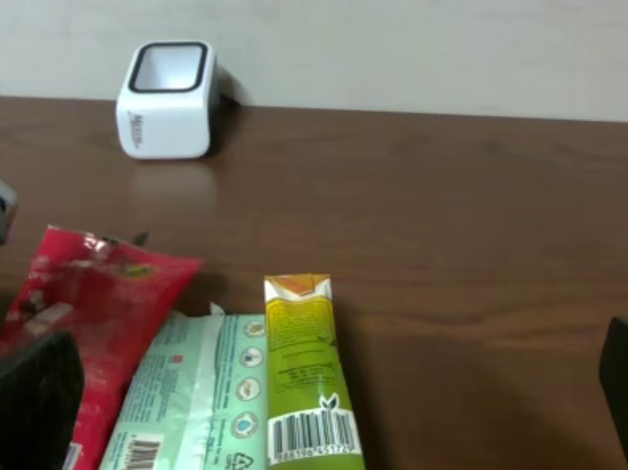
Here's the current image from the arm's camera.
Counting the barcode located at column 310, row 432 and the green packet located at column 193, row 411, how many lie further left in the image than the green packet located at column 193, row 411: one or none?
none
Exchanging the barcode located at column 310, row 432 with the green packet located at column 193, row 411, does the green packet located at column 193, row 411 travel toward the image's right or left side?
right
